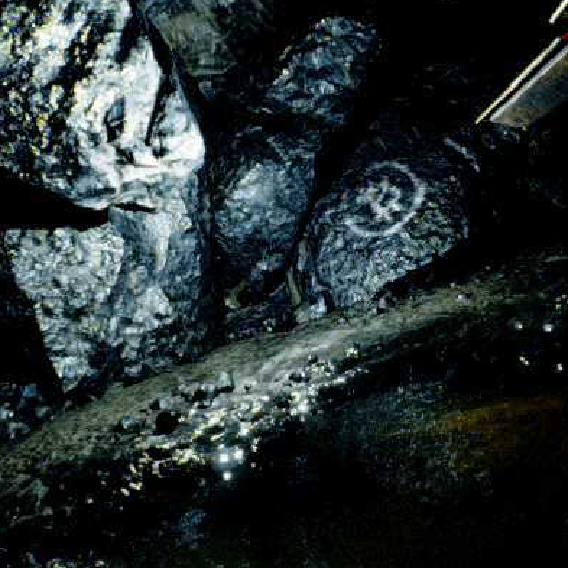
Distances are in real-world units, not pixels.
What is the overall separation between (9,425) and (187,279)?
3535 millimetres

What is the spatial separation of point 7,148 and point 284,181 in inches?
239

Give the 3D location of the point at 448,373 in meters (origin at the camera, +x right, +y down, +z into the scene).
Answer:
(1.67, 0.90, 4.60)

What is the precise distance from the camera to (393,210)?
9404 mm

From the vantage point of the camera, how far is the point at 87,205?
528 centimetres

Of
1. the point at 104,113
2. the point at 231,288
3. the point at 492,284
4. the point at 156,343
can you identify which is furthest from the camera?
the point at 231,288

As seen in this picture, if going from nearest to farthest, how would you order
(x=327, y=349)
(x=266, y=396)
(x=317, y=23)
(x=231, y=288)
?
(x=266, y=396) < (x=327, y=349) < (x=317, y=23) < (x=231, y=288)

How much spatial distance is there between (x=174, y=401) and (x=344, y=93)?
6.97 metres

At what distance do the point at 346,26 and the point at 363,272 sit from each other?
4987mm

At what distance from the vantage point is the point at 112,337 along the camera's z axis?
775 cm

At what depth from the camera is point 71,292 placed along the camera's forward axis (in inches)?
285

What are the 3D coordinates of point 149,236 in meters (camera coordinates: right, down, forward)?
(-2.37, -0.88, 8.53)

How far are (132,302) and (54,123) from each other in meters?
4.30

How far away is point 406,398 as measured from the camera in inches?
188

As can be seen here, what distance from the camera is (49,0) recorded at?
3.37m

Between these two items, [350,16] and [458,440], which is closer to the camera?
[458,440]

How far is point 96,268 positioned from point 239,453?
13.8ft

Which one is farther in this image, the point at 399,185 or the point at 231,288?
the point at 231,288

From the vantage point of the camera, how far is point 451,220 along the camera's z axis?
878 centimetres

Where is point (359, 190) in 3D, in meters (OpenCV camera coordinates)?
(1.67, -2.08, 9.93)

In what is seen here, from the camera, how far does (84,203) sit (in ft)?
17.1

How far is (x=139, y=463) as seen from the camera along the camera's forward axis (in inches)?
187

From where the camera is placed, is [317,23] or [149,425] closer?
[149,425]
